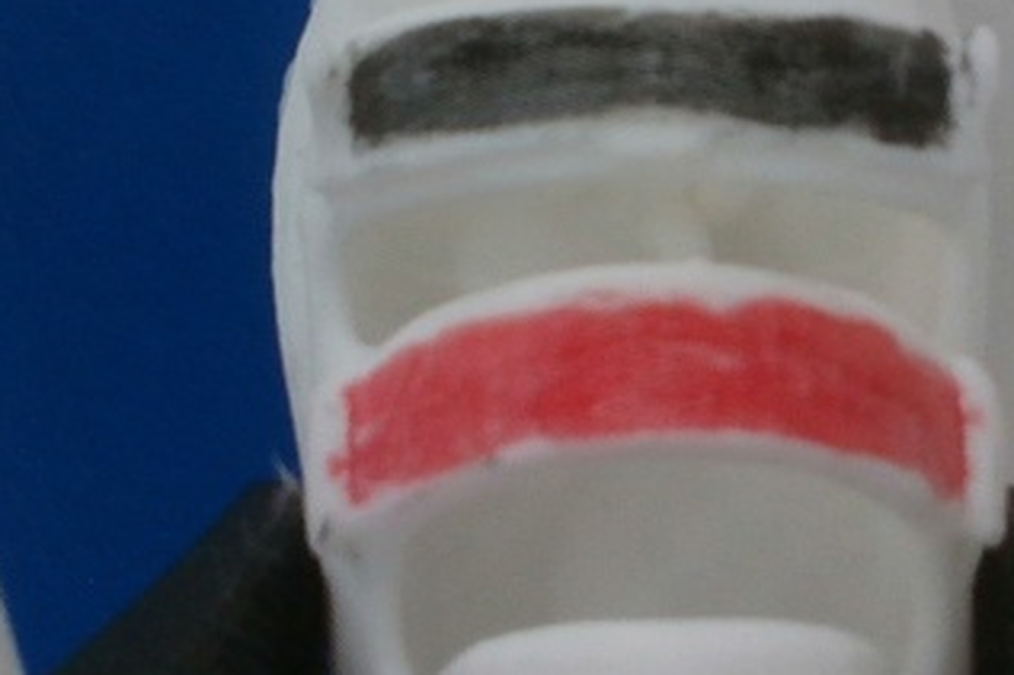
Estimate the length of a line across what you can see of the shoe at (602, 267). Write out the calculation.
True span ~ 8.3 cm
Edge pixels: (278, 288), (986, 244)
Span in pixels = sqrt((986 - 278)**2 + (288 - 244)**2) = 709 px
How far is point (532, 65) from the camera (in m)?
0.09
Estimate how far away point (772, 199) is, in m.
0.09
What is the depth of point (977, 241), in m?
0.17
